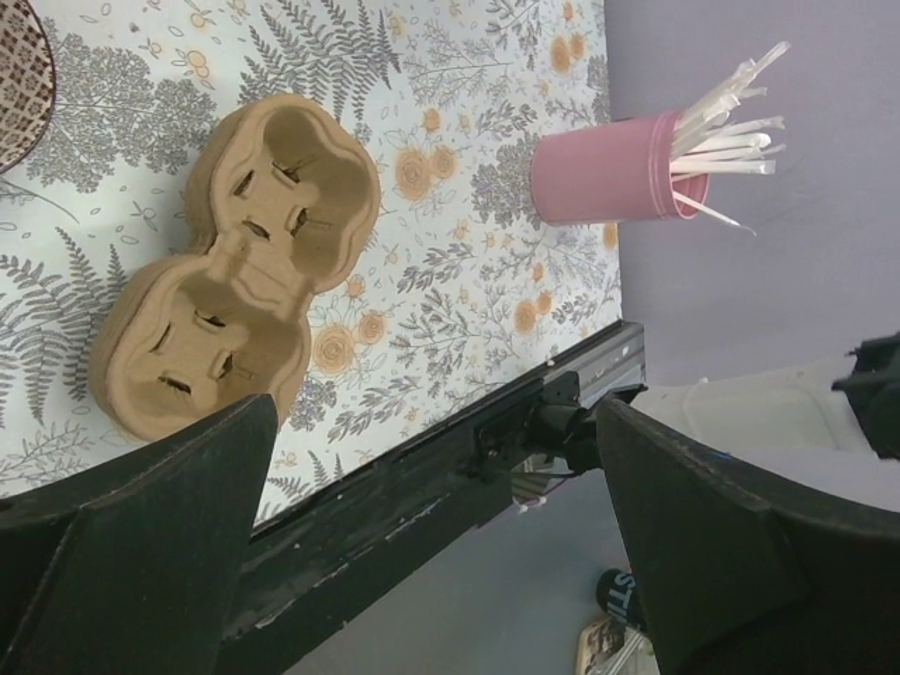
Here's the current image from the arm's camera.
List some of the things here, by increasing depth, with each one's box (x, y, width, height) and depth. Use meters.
brown cardboard cup carrier: [89, 94, 292, 346], 0.365 m
wrapped white straw: [716, 115, 69, 21], 0.536 m
pink cup: [530, 111, 179, 114], 0.543 m
wrapped white straw: [690, 132, 82, 21], 0.547 m
wrapped white straw: [683, 146, 81, 16], 0.548 m
wrapped white straw: [671, 159, 105, 15], 0.552 m

